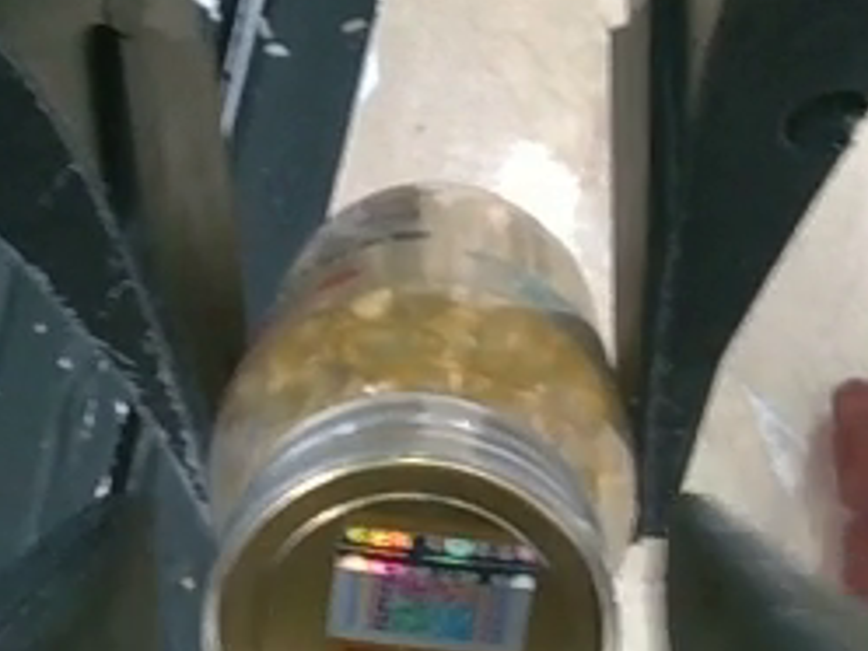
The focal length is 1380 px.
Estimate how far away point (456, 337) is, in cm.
15.3
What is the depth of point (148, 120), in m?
0.15
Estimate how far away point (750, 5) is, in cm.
10.4
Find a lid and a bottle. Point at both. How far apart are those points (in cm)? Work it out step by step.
Lid: pixel (407, 617), depth ≈ 12.9 cm
Bottle: pixel (425, 484), depth ≈ 12.7 cm
Difference in the image plane ≈ 1.3 cm
Depth difference = 12.9 − 12.7 = 0.2 cm
Total distance = √(difference in the image plane² + depth difference²) = √(1.3² + 0.2²) = 1.3 cm
